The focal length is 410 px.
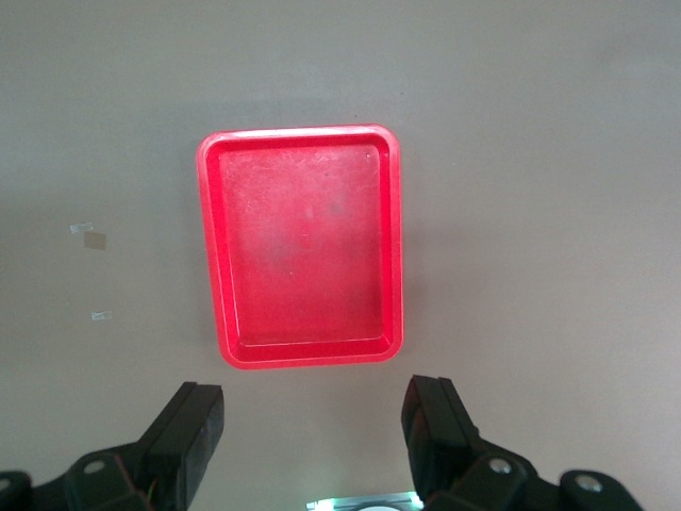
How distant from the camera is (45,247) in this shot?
0.576 m

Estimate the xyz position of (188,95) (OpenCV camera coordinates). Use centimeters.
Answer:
(-20.3, -21.3, 53.8)

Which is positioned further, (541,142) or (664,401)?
(664,401)

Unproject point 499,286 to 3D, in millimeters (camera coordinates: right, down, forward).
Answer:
(232, 44, 611)

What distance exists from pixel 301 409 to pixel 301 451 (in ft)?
0.257

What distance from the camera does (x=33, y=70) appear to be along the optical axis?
52.5 cm

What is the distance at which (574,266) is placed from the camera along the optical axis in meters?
0.607

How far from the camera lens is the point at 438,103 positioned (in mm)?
549

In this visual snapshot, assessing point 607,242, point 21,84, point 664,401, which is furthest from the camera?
point 664,401

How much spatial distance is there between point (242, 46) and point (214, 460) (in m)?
0.621

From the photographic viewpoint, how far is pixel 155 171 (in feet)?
1.831

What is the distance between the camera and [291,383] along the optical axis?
63.5 cm

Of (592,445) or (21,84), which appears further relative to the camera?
(592,445)

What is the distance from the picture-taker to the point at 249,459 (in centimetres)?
66.4

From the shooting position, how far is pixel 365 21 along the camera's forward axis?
0.524 m

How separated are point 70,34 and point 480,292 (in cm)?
65.0

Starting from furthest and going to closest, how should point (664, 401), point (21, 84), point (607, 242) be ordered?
1. point (664, 401)
2. point (607, 242)
3. point (21, 84)

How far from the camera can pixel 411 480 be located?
68.8 cm

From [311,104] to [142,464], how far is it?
0.503 m

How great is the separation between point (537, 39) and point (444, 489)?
23.19 inches

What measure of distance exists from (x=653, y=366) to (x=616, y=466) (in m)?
0.188

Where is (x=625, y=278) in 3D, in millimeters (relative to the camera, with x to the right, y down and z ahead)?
(424, 32, 613)
